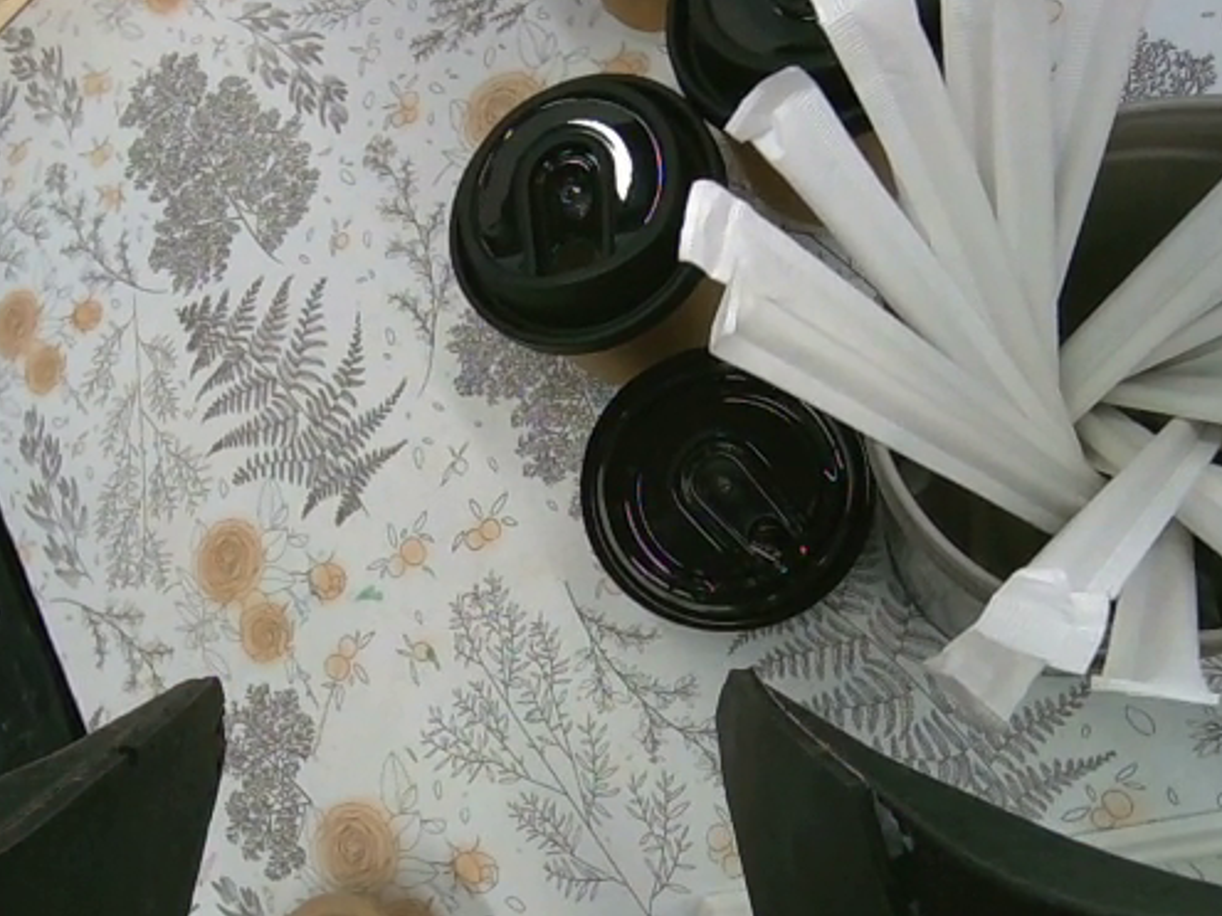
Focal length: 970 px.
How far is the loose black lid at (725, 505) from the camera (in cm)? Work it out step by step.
Physical span ≈ 9.0 cm
Opposite edges: (590, 434), (847, 570)
Apparent span = √((847 - 590)² + (570 - 434)²) = 291 px
Distance = focal length × physical span / apparent span = 970 × 9.0 / 291 = 30.0 cm
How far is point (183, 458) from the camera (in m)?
0.478
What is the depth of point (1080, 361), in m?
0.231
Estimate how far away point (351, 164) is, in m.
0.459
